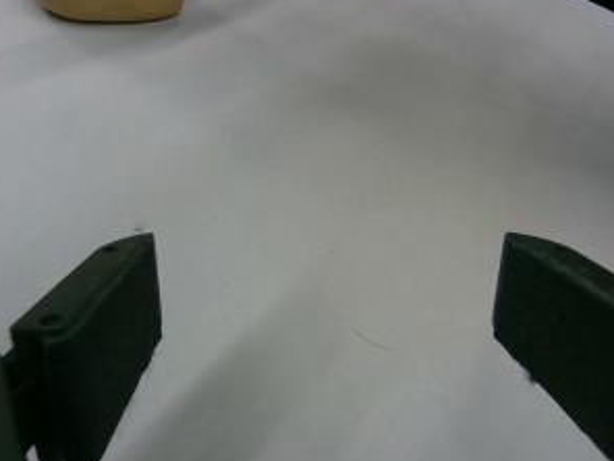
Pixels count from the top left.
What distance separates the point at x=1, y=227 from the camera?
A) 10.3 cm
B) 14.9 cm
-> B) 14.9 cm
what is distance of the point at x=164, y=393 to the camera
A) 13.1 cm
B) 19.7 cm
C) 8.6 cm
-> A) 13.1 cm
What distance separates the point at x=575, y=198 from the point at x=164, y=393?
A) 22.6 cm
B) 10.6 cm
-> A) 22.6 cm
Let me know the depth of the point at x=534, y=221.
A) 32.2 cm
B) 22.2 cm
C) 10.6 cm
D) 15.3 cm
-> B) 22.2 cm
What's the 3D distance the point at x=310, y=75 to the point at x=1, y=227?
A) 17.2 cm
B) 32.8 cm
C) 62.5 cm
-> A) 17.2 cm
